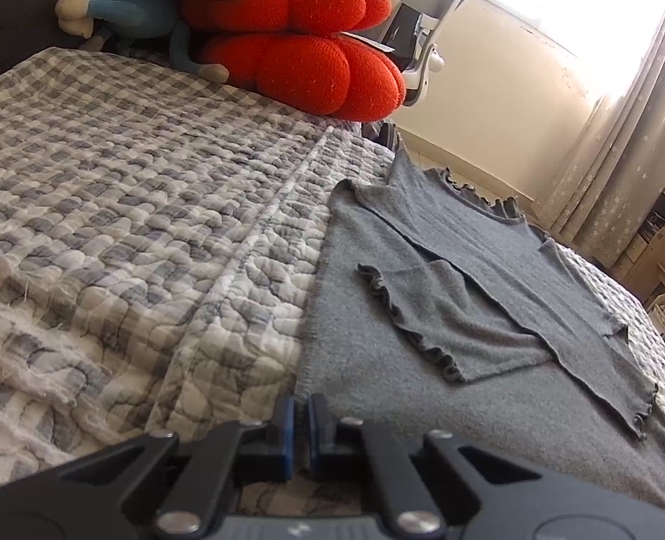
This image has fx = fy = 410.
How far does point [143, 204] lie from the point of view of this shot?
27 cm
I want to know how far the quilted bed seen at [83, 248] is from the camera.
21 cm
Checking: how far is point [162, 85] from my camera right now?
49 cm
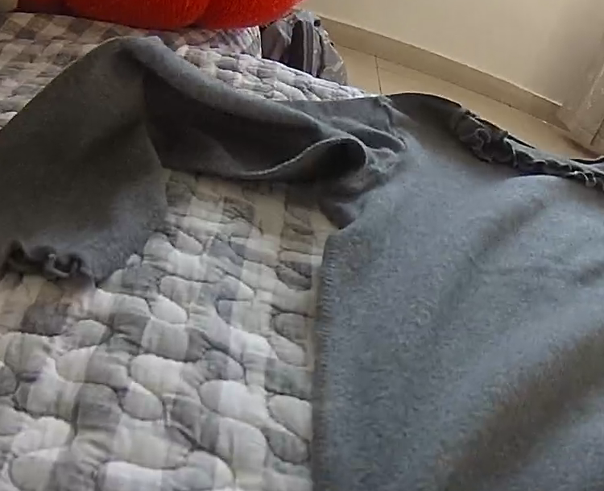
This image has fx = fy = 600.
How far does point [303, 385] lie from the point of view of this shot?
21 cm
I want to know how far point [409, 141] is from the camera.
42 cm
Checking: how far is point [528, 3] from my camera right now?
215 cm
